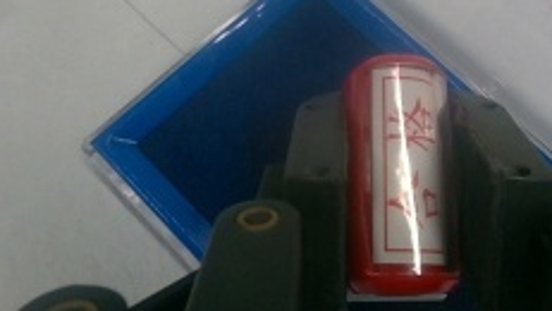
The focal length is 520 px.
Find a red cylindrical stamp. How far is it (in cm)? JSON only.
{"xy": [402, 221], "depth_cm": 8.9}
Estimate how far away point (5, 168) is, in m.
0.145
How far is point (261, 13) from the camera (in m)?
0.148
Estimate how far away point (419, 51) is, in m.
0.148
